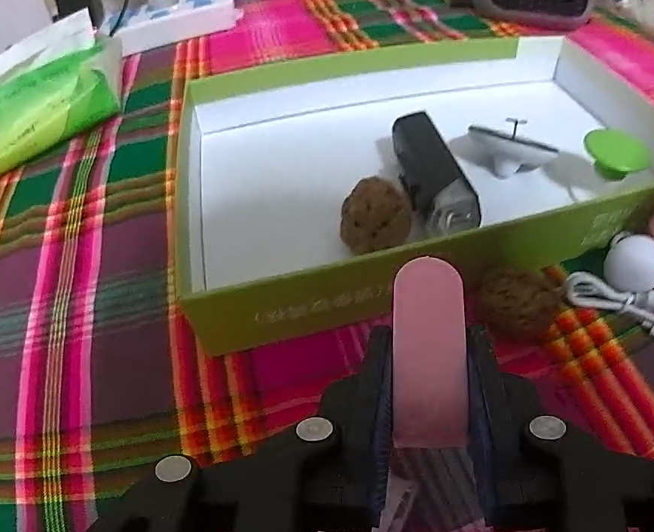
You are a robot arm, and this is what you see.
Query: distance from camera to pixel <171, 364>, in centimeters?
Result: 16 centimeters
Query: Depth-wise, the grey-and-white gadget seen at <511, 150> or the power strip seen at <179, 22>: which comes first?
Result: The grey-and-white gadget
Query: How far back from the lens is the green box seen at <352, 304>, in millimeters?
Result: 158 millimeters
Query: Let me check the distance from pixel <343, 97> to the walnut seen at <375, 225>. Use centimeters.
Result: 12 centimeters
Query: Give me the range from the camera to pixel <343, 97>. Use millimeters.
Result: 257 millimeters
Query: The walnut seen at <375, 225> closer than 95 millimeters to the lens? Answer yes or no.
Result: No
